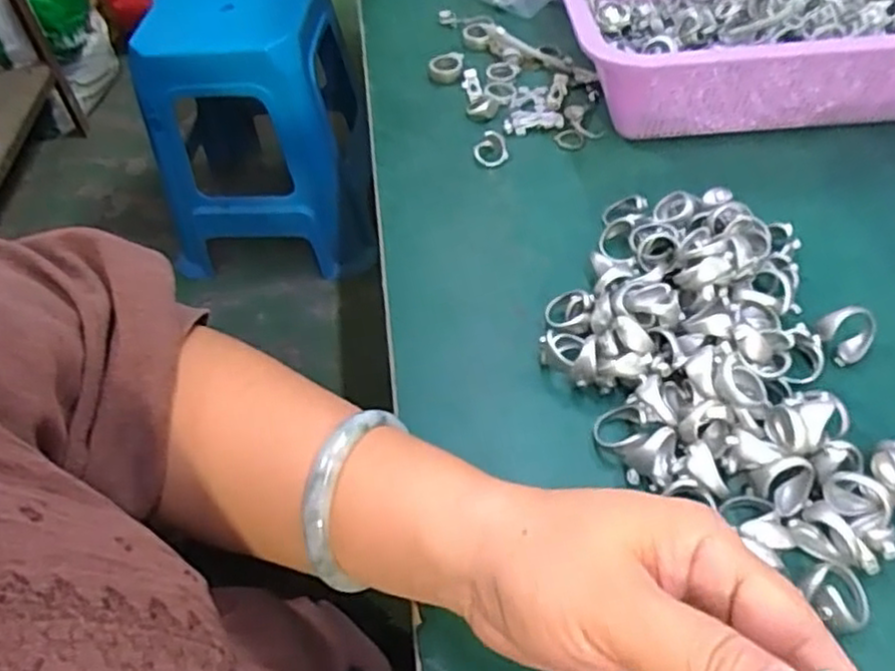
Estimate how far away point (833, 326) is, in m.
0.346
